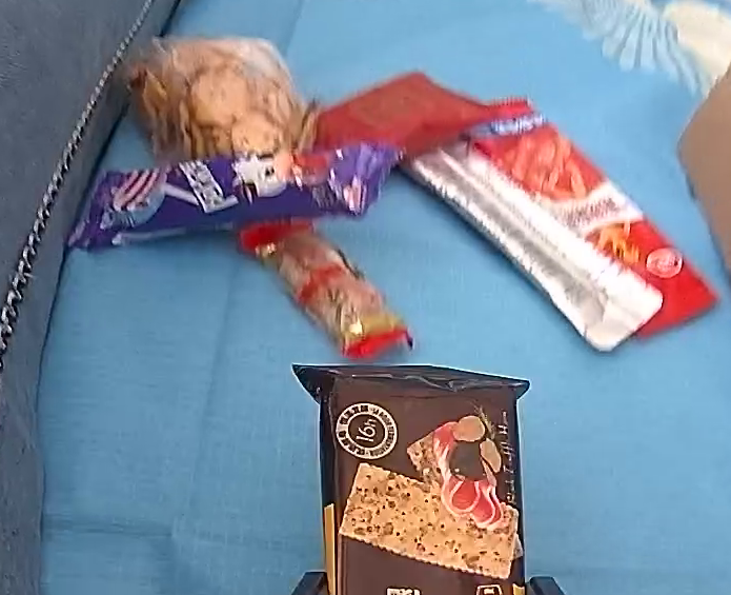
range to pixel x=640, y=560 - 226 mm
farther item, pixel x=627, y=358 vs pixel x=516, y=138 - Pixel x=516, y=138
pixel x=54, y=529 distance from viewpoint - 197 mm
pixel x=361, y=37 depth value - 409 mm
camera depth of pixel x=155, y=427 - 228 mm
depth reading for pixel x=512, y=443 - 159 mm
